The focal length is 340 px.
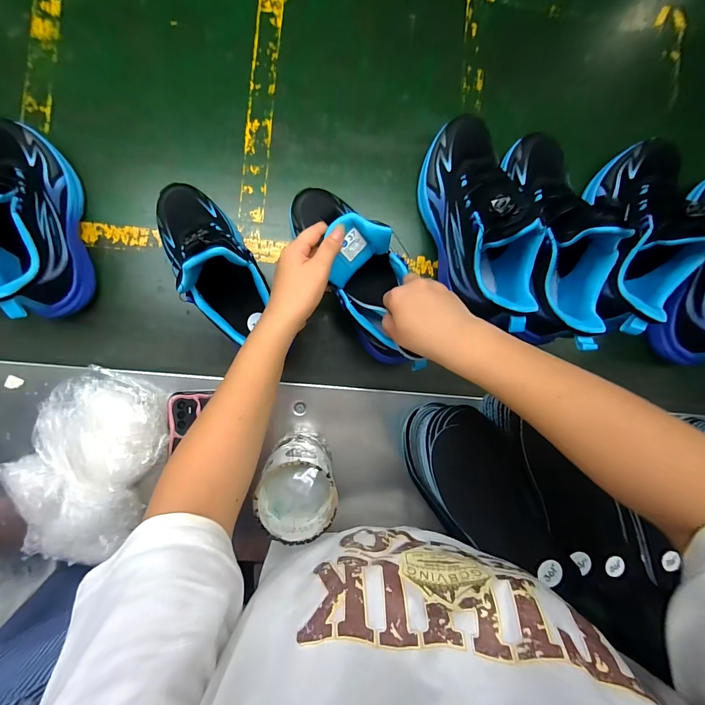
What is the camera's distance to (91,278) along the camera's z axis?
42.7 centimetres

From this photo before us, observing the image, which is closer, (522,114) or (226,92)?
(226,92)

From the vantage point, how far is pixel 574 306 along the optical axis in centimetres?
45.3

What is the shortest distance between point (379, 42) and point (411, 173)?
0.203m

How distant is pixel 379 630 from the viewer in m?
0.205

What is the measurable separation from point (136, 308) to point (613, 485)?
527 millimetres

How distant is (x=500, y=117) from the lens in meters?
0.532

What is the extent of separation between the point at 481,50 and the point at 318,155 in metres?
0.302

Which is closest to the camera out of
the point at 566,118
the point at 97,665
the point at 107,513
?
the point at 97,665

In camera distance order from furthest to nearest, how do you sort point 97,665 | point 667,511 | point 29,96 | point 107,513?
1. point 29,96
2. point 107,513
3. point 667,511
4. point 97,665

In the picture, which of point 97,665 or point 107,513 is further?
point 107,513

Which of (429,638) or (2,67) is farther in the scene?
(2,67)

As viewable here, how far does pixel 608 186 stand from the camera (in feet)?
1.639

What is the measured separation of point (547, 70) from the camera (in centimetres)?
52.6

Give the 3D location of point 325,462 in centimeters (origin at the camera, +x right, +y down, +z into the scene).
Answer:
(-3.2, 12.0, 38.4)

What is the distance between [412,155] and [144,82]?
398 mm

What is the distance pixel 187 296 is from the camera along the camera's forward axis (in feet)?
1.191

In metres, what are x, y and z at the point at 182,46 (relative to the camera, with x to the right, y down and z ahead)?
(-0.247, -0.440, 0.463)

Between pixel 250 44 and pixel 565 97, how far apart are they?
1.606ft

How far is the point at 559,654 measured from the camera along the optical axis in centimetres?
19.0

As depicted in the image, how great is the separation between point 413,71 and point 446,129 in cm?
13.1

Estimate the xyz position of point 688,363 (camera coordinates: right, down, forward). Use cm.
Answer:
(46.8, 1.4, 51.4)

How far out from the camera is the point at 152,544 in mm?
236
